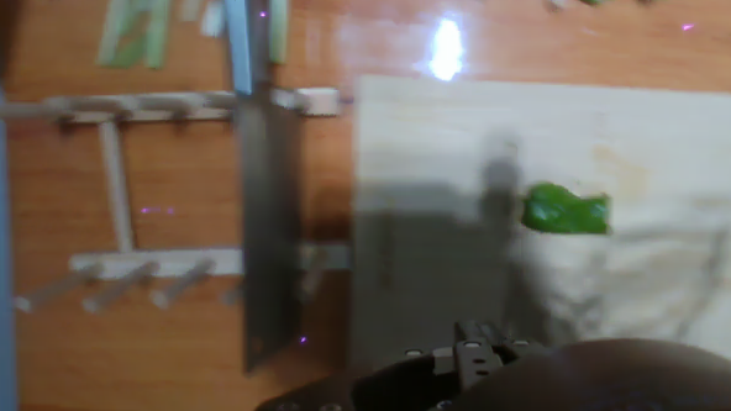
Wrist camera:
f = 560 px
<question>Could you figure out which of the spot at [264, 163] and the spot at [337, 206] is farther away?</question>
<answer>spot at [337, 206]</answer>
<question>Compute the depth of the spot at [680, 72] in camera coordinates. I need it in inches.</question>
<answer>15.9</answer>
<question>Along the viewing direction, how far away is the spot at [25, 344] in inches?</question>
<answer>18.4</answer>
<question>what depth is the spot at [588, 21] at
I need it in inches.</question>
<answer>15.9</answer>
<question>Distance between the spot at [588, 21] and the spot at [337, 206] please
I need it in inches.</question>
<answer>9.0</answer>
